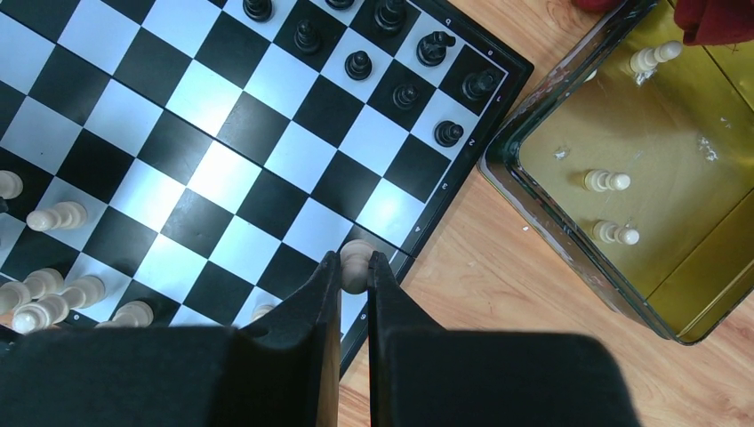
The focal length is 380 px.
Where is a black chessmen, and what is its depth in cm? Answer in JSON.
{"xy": [433, 44], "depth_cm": 21.6}
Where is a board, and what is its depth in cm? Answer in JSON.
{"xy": [239, 159], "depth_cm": 22.1}
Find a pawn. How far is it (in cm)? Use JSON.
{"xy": [64, 217], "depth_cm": 20.0}
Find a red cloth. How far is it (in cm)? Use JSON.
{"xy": [716, 21], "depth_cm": 18.6}
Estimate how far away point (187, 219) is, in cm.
22.2
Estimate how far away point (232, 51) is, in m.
0.214
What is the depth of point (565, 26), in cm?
25.1
